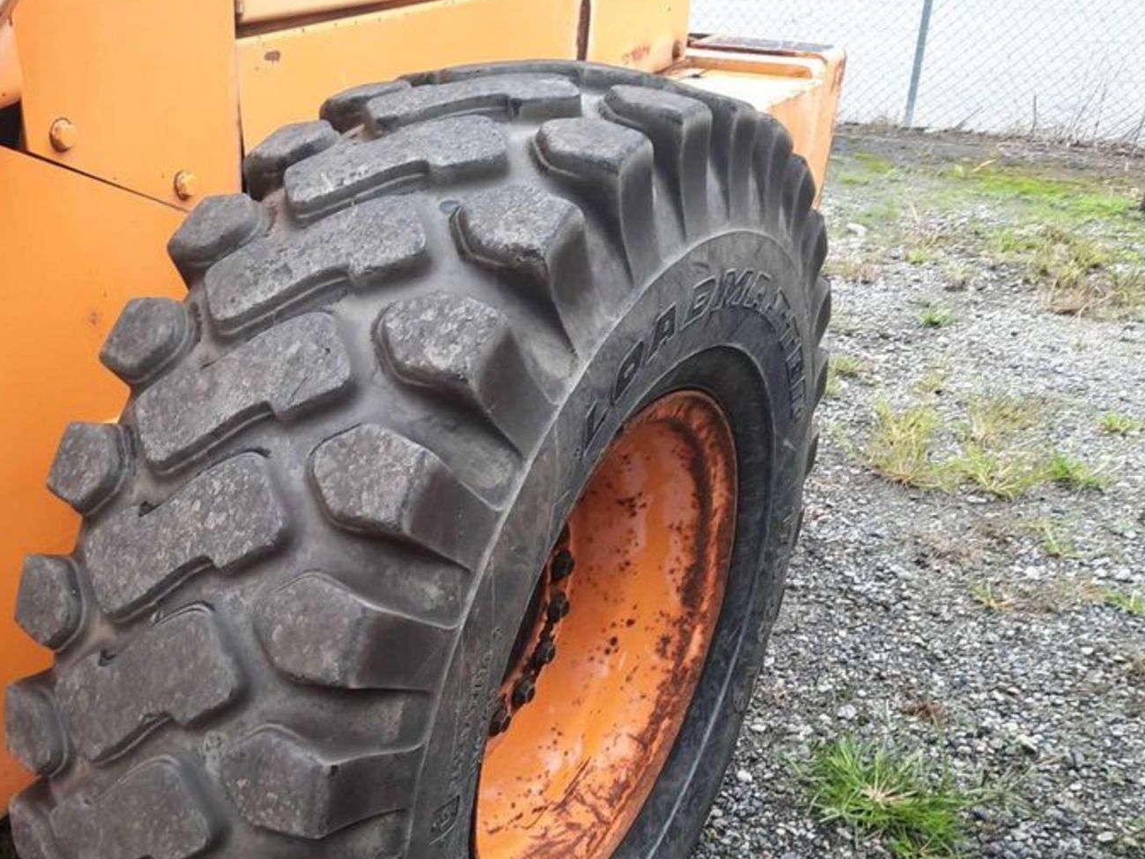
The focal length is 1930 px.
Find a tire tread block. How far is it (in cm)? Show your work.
Location: (244, 389)
Opposite edges: (138, 437), (342, 345)
Size in pixels = √((342 - 138)² + (437 - 345)²) = 224 px
True size ≈ 21.9 cm
Distance from the camera = focal length · true size / size in pixels = 1930 · 21.9 / 224 = 188.7 cm
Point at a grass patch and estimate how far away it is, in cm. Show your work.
Location: (891, 798)
Opposite edges: (810, 761), (963, 833)
Size in pixels = √((963 - 810)² + (833 - 761)²) = 169 px
True size ≈ 25.7 cm
Distance from the camera = focal length · true size / size in pixels = 1930 · 25.7 / 169 = 293.5 cm
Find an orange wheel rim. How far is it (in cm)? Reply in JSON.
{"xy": [608, 660], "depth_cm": 261.5}
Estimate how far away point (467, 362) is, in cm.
182.9
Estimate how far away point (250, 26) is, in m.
2.29
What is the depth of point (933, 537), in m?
3.77
